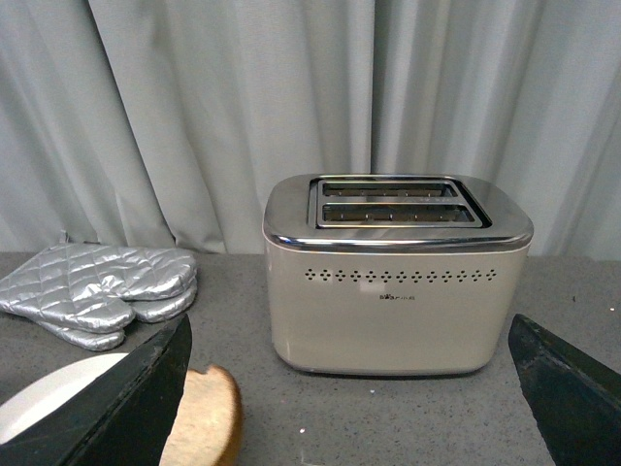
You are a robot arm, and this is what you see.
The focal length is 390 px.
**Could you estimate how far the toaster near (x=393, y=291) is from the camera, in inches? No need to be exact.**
Around 14 in.

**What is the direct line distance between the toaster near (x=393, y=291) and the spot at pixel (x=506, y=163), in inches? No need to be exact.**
Around 15 in.

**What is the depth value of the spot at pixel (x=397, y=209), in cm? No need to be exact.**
Around 39 cm.

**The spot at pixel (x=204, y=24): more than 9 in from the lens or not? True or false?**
True.

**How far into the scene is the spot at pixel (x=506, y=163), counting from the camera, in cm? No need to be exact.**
Around 61 cm.

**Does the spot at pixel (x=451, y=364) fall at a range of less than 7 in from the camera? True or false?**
False.

